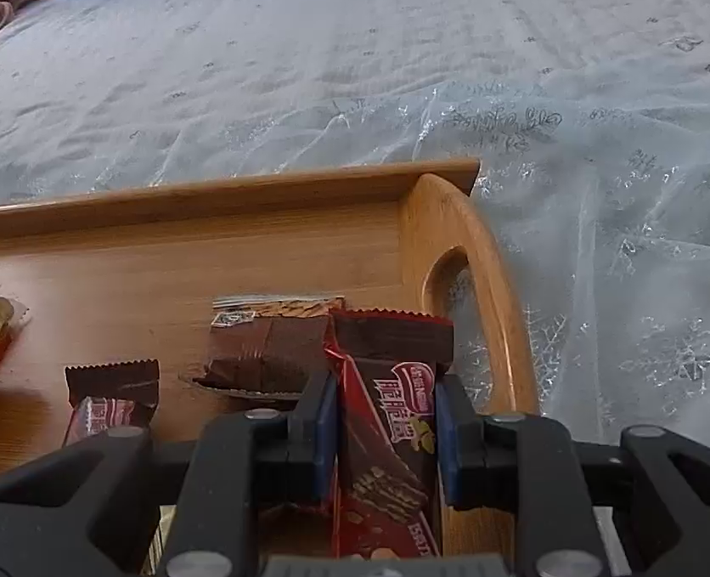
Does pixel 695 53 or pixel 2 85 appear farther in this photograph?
pixel 2 85

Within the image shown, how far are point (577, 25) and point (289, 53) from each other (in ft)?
0.957

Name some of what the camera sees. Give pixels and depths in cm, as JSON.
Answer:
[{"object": "red wafer bar", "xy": [389, 431], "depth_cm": 13.0}]

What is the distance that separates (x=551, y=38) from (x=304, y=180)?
1.182ft

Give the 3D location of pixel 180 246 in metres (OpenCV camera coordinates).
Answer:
(-0.086, -0.020, 0.304)

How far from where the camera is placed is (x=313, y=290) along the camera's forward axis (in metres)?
0.268

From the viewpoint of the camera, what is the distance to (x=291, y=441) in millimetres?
100

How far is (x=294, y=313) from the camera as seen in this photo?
24.2 cm

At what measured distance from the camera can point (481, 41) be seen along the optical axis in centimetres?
54.7

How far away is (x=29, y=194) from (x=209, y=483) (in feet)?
1.243

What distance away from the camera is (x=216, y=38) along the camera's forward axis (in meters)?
0.657

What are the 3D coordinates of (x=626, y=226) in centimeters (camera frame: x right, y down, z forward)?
(12.1, -2.6, 26.4)

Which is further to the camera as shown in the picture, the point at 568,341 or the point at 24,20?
the point at 24,20

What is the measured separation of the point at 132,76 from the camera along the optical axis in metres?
0.578

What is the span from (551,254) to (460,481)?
7.31 inches

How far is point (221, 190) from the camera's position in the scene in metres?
0.315

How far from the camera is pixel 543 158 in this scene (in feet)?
1.012
